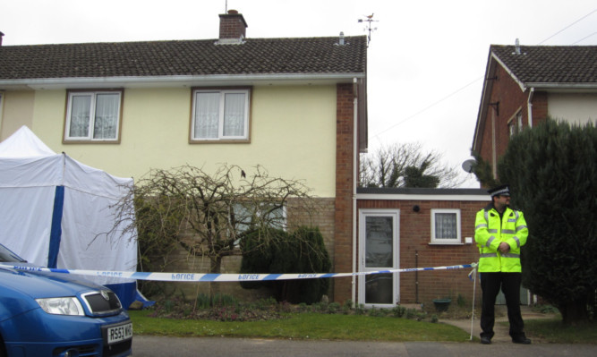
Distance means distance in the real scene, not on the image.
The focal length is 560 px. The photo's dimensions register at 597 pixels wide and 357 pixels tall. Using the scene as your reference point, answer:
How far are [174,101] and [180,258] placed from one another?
3733 mm

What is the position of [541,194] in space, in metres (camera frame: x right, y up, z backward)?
(3.20, -0.21, -7.36)

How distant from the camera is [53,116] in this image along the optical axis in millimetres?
13648

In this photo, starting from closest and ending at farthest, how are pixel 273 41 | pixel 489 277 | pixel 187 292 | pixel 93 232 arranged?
1. pixel 489 277
2. pixel 93 232
3. pixel 187 292
4. pixel 273 41

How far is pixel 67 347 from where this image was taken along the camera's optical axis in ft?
15.5

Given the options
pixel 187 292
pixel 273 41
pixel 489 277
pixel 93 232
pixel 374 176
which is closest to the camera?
pixel 489 277

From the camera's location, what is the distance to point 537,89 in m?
13.6

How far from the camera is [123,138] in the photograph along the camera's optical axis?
13258mm

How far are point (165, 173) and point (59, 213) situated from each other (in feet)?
6.02

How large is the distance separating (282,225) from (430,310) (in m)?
3.69

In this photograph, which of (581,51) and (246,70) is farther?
(581,51)

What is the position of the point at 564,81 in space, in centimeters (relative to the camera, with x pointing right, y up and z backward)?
(633, 230, -1334)

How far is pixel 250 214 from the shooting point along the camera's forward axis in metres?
9.39

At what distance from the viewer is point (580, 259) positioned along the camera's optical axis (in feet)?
23.7

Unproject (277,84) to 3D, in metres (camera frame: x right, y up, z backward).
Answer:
(-0.50, 2.17, -12.93)

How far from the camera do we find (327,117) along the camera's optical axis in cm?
1263

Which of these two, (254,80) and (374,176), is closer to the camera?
(254,80)

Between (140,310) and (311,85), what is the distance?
6.12 meters

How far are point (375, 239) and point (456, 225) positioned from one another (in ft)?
5.95

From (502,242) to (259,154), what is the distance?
22.8 feet

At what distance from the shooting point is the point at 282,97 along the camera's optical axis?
42.4 ft

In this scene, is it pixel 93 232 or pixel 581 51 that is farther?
pixel 581 51

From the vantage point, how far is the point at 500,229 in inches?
271
